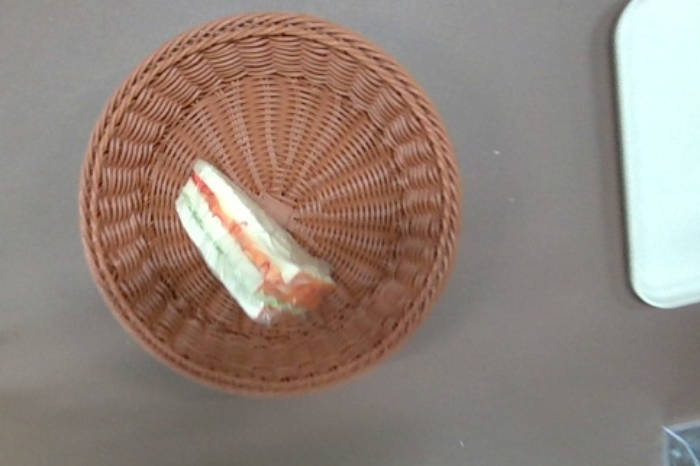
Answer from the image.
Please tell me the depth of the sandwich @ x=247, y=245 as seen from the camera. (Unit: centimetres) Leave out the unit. 39.2
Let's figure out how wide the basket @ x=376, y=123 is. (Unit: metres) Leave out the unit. 0.288
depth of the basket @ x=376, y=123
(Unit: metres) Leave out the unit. 0.455
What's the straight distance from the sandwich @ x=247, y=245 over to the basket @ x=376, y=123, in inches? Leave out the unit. 6.3
